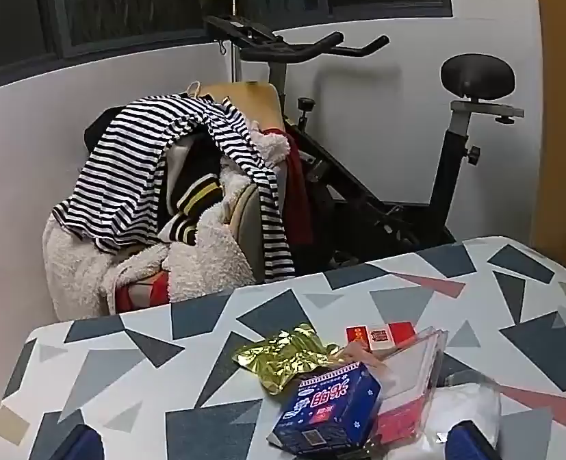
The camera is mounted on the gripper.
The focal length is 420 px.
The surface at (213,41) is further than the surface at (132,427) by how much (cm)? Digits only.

115.7

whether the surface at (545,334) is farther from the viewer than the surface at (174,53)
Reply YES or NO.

NO

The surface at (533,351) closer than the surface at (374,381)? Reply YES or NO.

NO

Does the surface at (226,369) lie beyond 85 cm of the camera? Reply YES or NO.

NO

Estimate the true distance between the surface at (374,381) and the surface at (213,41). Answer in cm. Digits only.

156.2

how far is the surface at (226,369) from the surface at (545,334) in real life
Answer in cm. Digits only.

44.3

